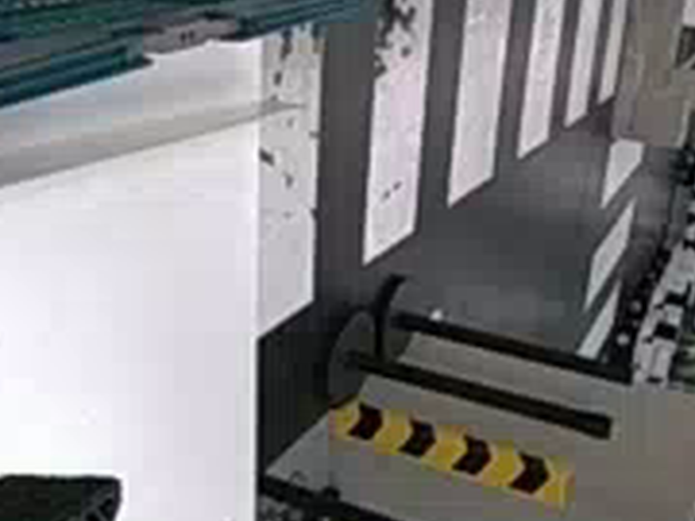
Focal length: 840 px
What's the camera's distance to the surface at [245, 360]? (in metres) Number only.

0.75

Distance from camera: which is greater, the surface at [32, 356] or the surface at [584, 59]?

surface at [584, 59]

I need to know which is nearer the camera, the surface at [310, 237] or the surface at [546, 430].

surface at [310, 237]

